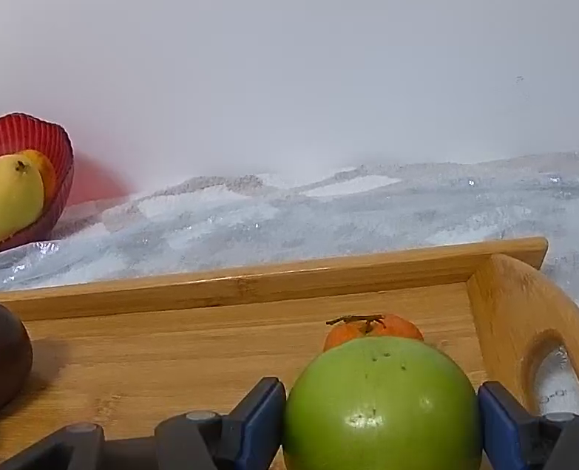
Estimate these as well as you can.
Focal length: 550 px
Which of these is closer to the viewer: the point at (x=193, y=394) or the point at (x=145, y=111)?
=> the point at (x=193, y=394)
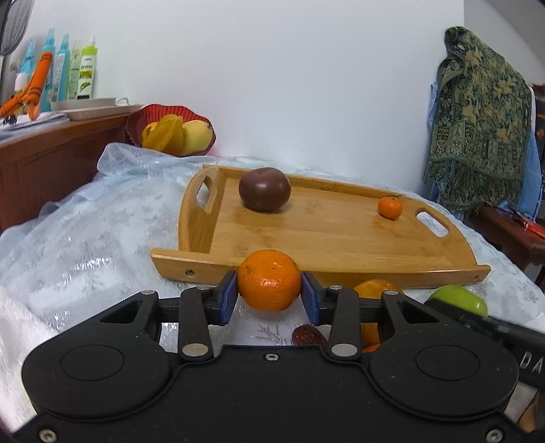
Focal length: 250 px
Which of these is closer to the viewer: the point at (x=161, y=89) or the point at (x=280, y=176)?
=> the point at (x=280, y=176)
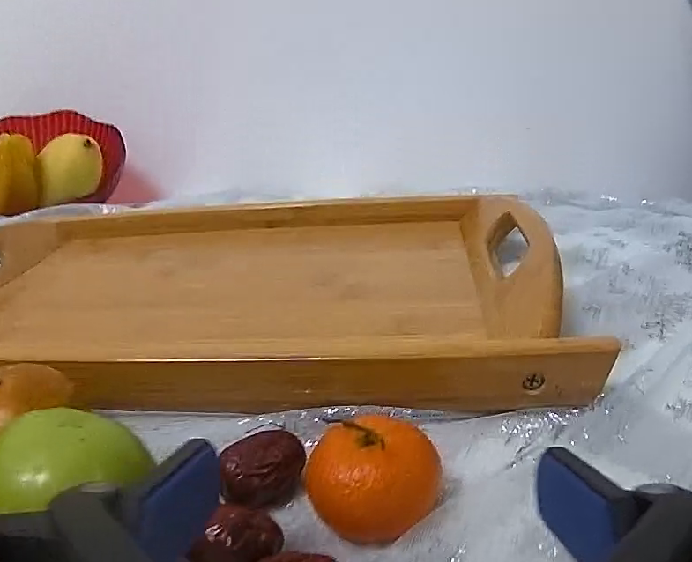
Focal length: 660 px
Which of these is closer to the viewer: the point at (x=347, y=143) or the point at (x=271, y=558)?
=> the point at (x=271, y=558)
